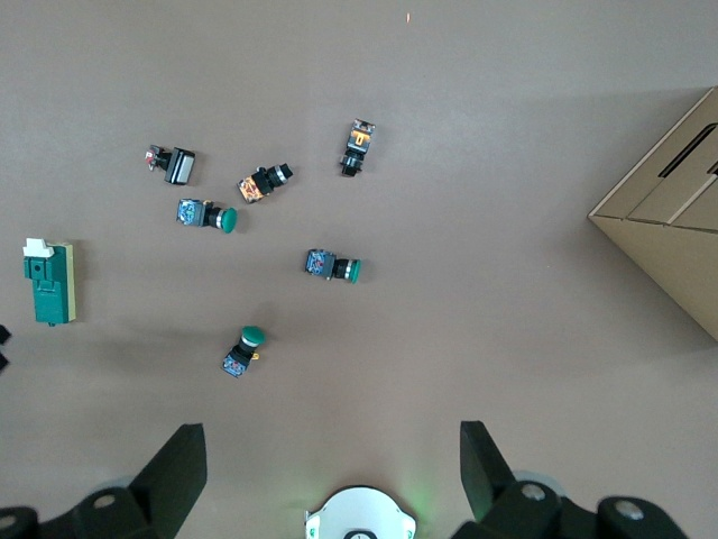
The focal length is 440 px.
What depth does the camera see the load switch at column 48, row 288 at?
Maybe 639 mm.
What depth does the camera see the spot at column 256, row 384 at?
Maybe 707 mm.
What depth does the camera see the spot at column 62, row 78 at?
Maybe 616 mm.
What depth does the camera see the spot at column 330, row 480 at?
Maybe 740 mm.
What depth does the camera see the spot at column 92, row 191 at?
Maybe 647 mm.
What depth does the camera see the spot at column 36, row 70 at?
Maybe 614 mm.
